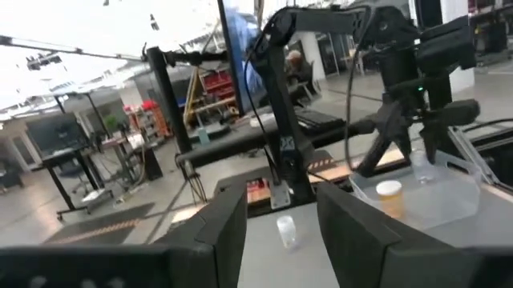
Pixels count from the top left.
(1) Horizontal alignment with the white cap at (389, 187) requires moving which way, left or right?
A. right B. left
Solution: A.
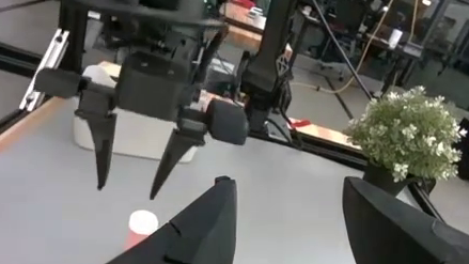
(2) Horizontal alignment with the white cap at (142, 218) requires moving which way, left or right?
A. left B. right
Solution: A.
